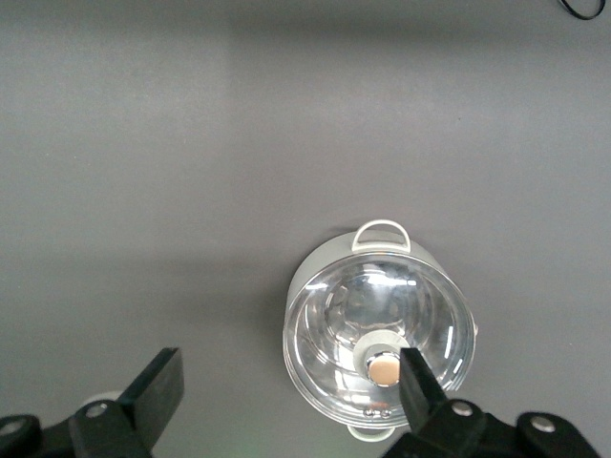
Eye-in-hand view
I'm checking: the grey pot at x=293, y=371 further than 0.2 m from the camera?
Answer:
yes
Kindly provide the distance between the grey pot at x=293, y=371 and the spot at pixel x=505, y=265. Tell me briefly.
Answer:
Close to 0.365 m.
Find the distance between the spot at pixel x=275, y=403 and the spot at pixel x=388, y=26. Tell me briefly.
Answer:
Roughly 0.618 m in a straight line.
